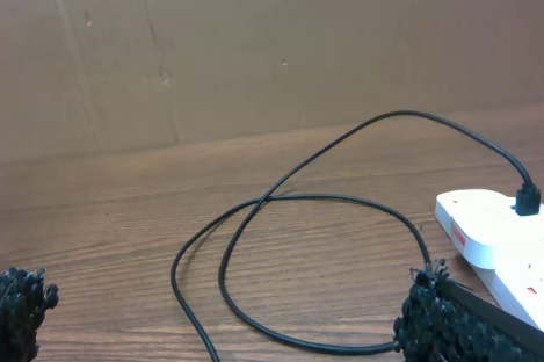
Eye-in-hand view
<question>For the next grasp on the connector, shift left or shift right?</question>
<answer>right</answer>
<question>how far do the fingers have to go forward to get to the connector
Measure in centimetres. Number only.</question>
<answer>16.1</answer>
